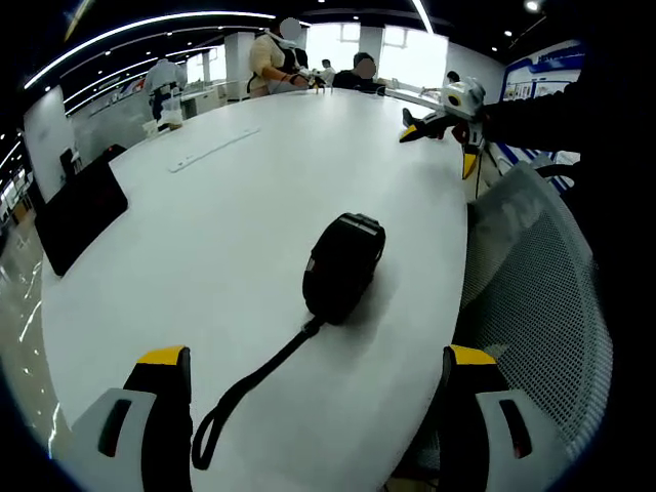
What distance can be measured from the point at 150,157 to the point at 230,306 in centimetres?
63.0

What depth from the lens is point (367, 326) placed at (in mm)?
203

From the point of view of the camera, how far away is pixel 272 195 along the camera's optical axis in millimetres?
336

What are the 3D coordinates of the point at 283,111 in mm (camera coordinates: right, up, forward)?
(-159, 564, 765)

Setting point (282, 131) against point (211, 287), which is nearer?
point (211, 287)

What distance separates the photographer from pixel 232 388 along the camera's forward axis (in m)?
0.14

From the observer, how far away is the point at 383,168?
1.413ft

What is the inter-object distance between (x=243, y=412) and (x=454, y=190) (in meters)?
0.53

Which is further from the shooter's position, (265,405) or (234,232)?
(234,232)

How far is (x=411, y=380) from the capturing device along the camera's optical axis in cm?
16.5

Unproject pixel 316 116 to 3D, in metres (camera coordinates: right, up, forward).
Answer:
(-0.020, 0.490, 0.709)

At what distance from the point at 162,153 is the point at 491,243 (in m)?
0.85

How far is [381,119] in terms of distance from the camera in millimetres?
764

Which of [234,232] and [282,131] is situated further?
[282,131]

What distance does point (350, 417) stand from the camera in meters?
0.14

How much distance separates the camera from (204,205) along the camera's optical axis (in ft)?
1.03

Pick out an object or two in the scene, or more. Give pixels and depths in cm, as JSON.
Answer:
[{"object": "tape measure", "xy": [343, 264], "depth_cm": 15.1}, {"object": "strap", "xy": [245, 387], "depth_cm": 14.9}]

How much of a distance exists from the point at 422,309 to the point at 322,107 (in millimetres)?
947
